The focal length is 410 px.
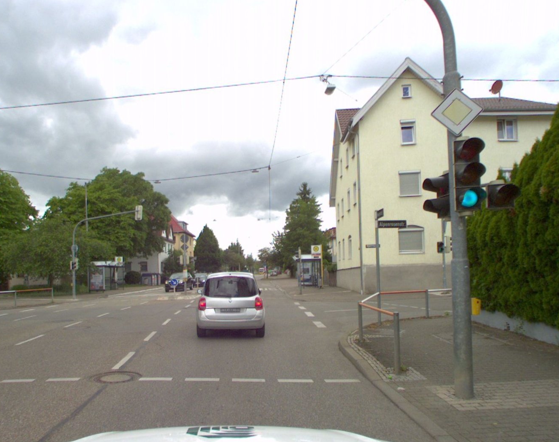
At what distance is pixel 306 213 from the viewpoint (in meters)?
70.2

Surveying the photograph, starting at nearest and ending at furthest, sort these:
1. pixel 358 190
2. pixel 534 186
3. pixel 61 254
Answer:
pixel 534 186
pixel 358 190
pixel 61 254

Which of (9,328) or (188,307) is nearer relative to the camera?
(9,328)

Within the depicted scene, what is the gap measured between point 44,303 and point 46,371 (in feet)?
74.5

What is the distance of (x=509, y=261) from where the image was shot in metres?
8.73

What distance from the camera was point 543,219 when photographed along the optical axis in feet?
24.7

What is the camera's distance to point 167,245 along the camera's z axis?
6572 cm

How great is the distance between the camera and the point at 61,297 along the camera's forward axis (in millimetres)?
29471

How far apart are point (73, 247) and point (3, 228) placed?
16.1 metres

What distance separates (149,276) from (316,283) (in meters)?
25.3

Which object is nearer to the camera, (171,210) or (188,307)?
(188,307)

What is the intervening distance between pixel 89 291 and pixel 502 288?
36.2 metres

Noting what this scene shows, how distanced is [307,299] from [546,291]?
17355 mm

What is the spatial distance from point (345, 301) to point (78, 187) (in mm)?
37997

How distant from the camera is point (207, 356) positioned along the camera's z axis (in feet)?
24.1

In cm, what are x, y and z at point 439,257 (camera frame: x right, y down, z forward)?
(849, 211, 2437)

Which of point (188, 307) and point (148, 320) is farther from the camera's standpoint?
point (188, 307)

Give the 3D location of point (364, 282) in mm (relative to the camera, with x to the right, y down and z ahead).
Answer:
(4543, 3482, 24105)

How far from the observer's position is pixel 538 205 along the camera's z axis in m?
7.49

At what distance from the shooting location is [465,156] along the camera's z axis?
527 centimetres

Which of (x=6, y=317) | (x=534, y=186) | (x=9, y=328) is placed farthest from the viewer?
(x=6, y=317)

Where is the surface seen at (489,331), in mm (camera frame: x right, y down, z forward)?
(4443, 2423, 9587)

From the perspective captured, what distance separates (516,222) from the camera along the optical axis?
8283 millimetres
